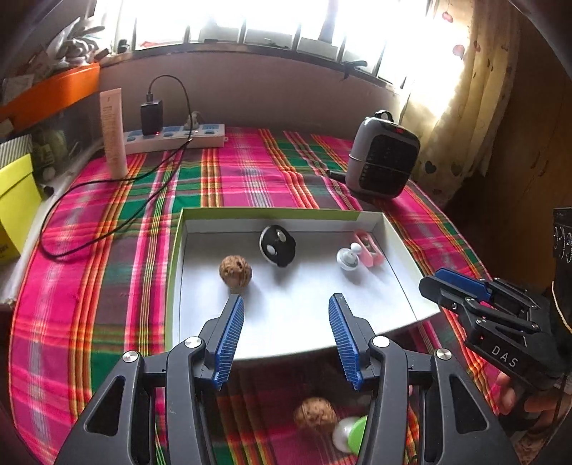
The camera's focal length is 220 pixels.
<question>From the viewpoint of the camera, is the shallow white cardboard box near <285, 300> to the right or left of the plaid cloth near <114, 281>?</question>
<answer>right</answer>
<question>Is the walnut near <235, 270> wider than 1.6 in in width? Answer yes or no.</question>
<answer>no</answer>
<question>How far should the walnut near <235, 270> move left/right, up/down and forward/back, in the camera's frame, to reach where the plaid cloth near <114, 281> is?</question>
<answer>left by 5.0 in, down by 0.6 in, back by 0.5 in</answer>
